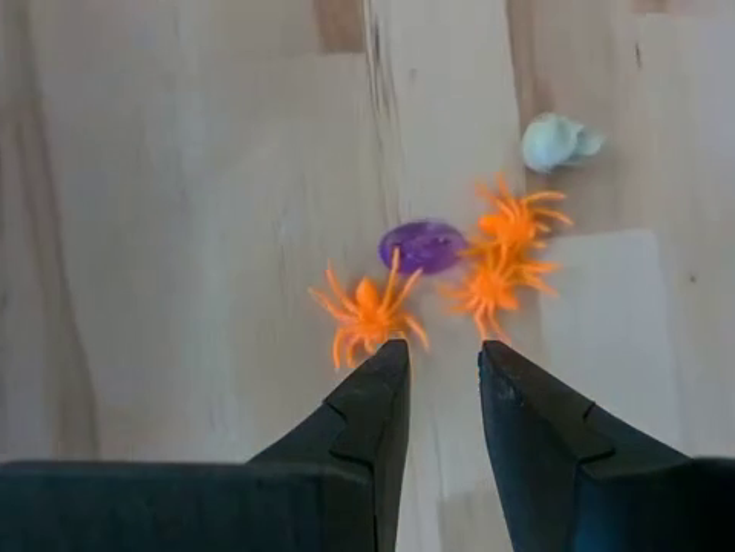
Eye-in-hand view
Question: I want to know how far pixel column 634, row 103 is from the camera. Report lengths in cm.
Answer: Close to 15.1 cm.

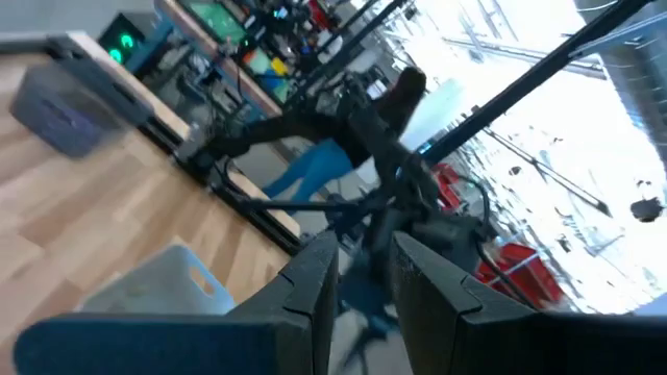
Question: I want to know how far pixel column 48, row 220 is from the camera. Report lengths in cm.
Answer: Close to 46.4 cm.

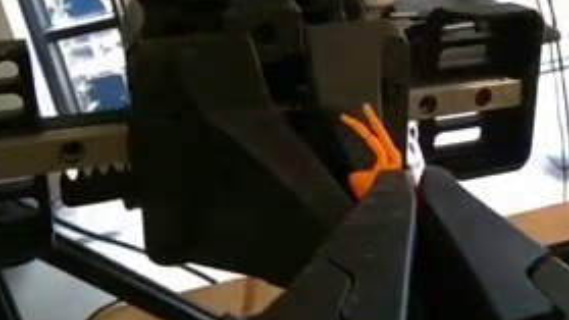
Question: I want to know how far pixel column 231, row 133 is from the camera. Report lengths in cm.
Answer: Close to 14.8 cm.

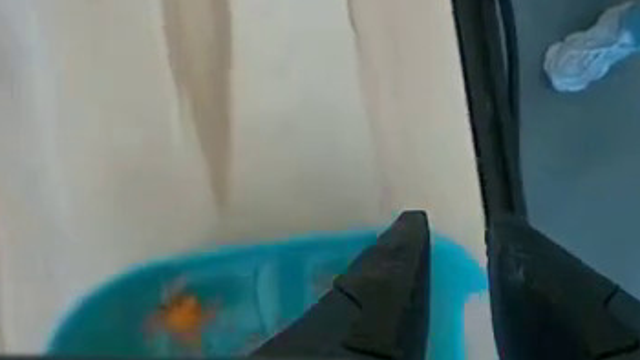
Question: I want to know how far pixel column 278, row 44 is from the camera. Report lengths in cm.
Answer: Close to 27.4 cm.

